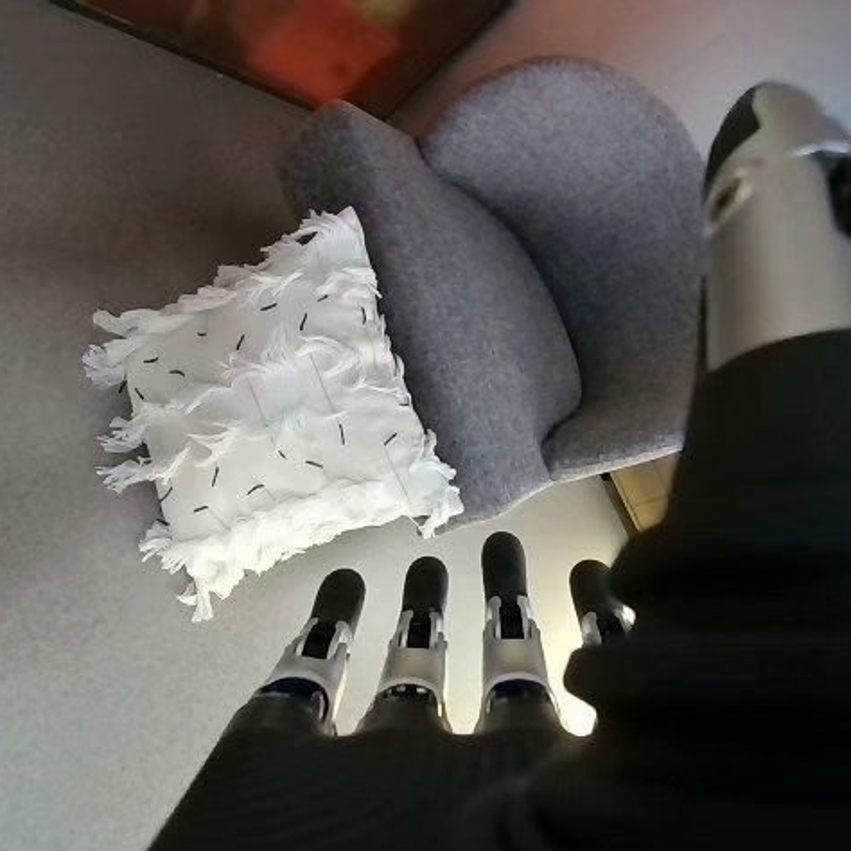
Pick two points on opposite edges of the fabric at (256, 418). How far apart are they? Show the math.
True span ≈ 42.3 cm
Edges: (103, 477), (400, 364)
Apparent span = √((400 − 103)² + (477 − 364)²) = 318 px
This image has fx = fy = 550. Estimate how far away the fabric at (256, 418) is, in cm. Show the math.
Distance = focal length × true span / apparent span = 550 × 42.3 / 318 = 73.2 cm
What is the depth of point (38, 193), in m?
0.817
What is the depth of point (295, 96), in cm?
147.9
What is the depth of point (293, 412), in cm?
66.6
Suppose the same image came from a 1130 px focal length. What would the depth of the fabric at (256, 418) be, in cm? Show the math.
Distance = focal length × true span / apparent span = 1130 × 42.3 / 318 = 150.3 cm
